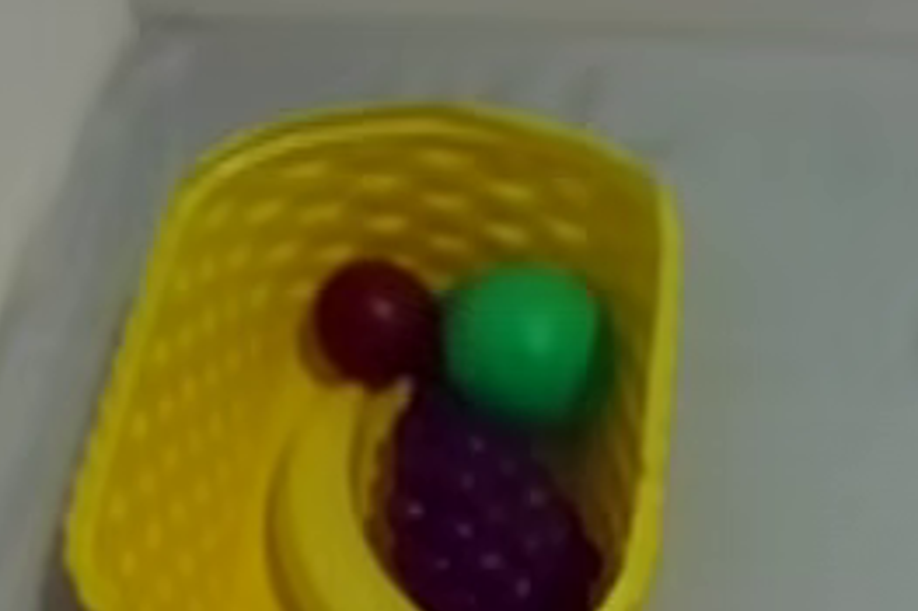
- What width must the gripper clear to close on the green fruit seen at 525,312? Roughly is fine. Say it as you would aloud.
- six centimetres
- How far apart, point to point, are the yellow basket seen at 452,190 and the green fruit seen at 525,312? Roughly is fine. Say it as you would aloud.
- six centimetres
- What's the z-distance of the yellow basket seen at 452,190 from the camera? Roughly is fine. Say it as you would aloud.
- fifty-one centimetres
